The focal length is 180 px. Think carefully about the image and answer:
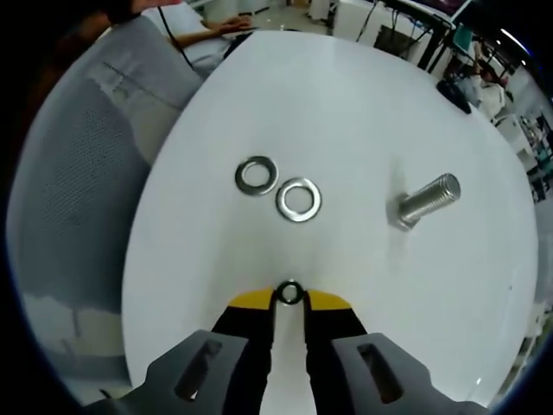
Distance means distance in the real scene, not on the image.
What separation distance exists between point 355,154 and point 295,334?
0.156 meters

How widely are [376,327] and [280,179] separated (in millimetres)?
142

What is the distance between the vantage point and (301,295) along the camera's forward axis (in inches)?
4.65

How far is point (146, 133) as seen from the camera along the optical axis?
158 mm

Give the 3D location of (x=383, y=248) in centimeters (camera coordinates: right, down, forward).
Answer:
(7.8, 2.9, 12.7)

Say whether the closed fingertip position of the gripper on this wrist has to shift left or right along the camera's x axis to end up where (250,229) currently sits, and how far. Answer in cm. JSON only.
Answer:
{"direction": "left", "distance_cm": 2.9}

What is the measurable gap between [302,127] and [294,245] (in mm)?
108

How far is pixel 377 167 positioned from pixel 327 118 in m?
0.068

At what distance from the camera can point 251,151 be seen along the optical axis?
0.496 ft

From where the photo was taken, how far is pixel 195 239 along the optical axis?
0.129 m

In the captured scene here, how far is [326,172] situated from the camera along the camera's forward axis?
14.6cm

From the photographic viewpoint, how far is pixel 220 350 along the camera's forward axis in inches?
2.04

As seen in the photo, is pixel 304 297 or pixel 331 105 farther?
pixel 331 105

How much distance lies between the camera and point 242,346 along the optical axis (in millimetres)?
57

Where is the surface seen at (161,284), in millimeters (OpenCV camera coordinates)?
(-101, 61, 117)

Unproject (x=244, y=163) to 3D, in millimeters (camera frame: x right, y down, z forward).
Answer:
(-32, -40, 147)

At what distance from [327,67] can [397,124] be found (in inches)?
5.13

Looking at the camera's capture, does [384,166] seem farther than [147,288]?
Yes

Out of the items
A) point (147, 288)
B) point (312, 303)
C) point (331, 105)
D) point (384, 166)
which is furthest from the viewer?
point (331, 105)

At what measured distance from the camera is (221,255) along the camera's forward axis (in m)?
0.126

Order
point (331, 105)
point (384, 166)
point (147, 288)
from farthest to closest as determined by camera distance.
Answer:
point (331, 105), point (384, 166), point (147, 288)

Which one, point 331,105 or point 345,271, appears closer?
point 345,271

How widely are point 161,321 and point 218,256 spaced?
0.083 metres

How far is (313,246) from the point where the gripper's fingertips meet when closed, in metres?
0.040

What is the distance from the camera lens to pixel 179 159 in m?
0.151

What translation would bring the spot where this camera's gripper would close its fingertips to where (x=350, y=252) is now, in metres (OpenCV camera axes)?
(0.045, -0.032, 0.002)

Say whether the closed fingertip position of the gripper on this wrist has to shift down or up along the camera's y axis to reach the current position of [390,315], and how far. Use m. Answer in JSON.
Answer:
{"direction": "down", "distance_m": 0.022}
